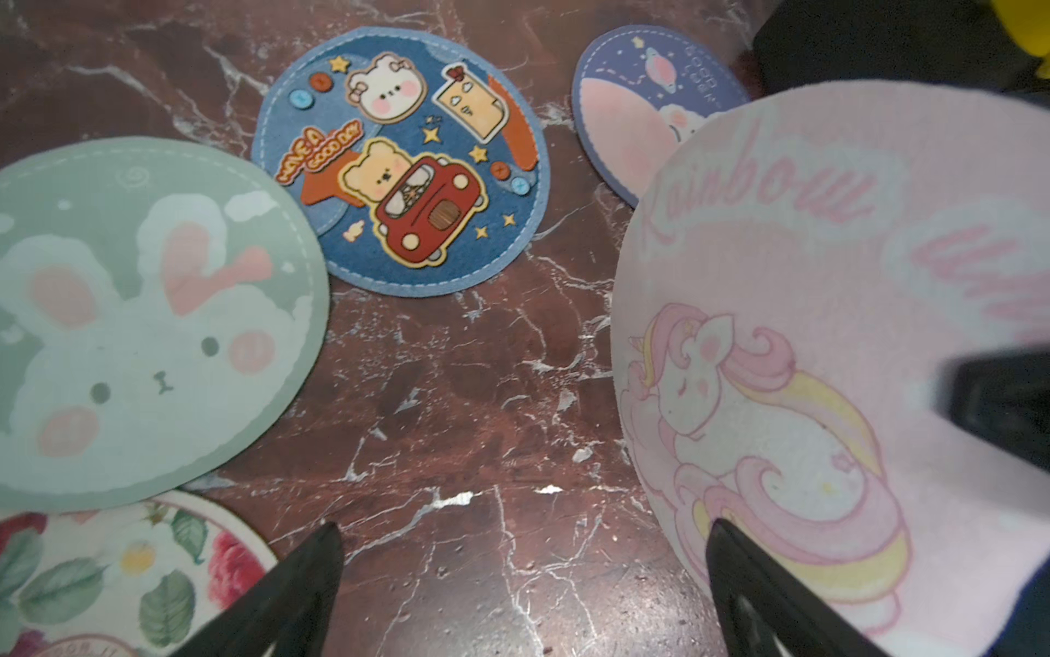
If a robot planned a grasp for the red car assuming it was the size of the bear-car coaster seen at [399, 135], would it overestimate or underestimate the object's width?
overestimate
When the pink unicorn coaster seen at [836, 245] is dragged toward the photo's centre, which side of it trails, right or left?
right
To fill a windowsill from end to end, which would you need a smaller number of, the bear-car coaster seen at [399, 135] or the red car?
the bear-car coaster
